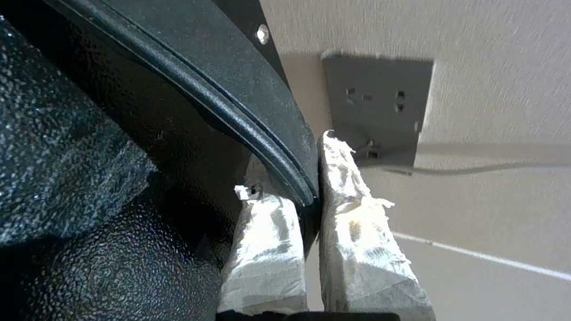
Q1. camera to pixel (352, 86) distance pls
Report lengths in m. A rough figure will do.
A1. Somewhere near 0.34 m.

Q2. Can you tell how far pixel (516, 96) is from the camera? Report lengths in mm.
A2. Somewhere near 284 mm.

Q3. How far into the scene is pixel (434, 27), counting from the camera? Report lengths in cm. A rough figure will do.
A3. I'd estimate 26 cm.

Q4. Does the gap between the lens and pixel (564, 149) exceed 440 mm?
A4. No

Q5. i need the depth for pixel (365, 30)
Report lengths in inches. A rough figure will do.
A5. Roughly 11 in.

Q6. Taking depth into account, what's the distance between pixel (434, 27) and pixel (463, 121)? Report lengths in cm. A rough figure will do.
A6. Just about 11 cm.

